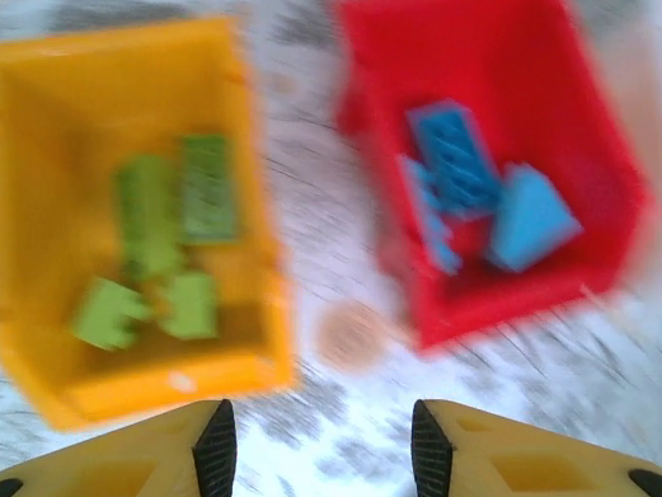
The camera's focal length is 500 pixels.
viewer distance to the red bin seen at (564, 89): 26.0 cm.
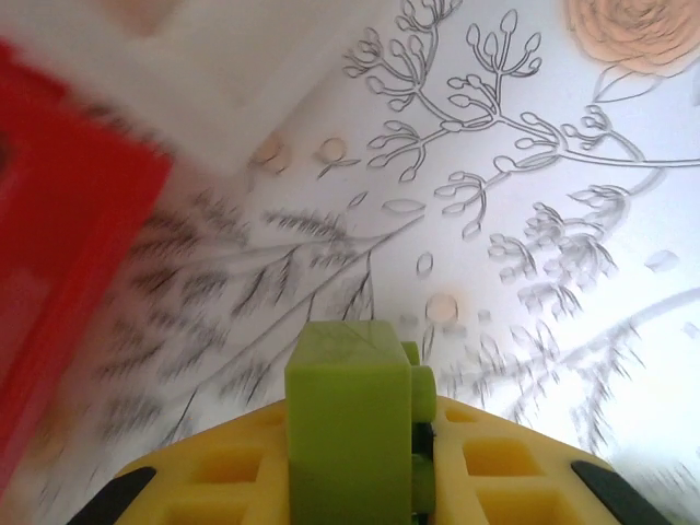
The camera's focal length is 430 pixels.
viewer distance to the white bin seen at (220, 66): 8.4 cm.
